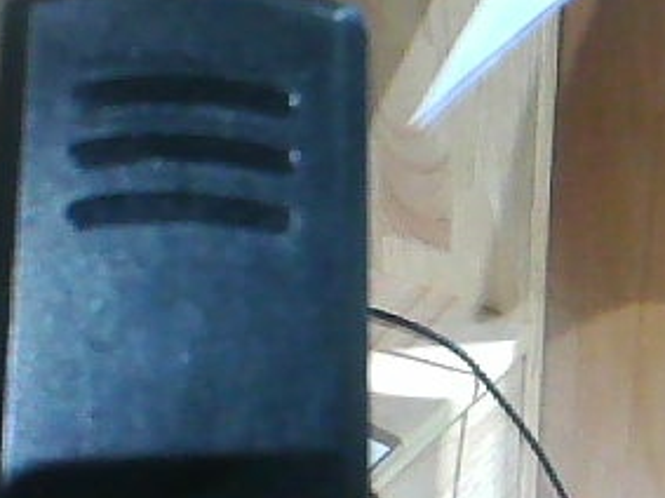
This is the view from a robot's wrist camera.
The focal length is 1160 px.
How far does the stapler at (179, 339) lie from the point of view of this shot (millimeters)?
92 millimeters
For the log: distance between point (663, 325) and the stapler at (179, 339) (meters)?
0.69 meters
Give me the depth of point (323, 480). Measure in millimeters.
94 millimeters
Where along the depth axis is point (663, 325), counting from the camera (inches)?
29 inches
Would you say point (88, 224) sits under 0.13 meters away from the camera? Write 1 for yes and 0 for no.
1
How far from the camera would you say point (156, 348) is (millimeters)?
92 millimeters
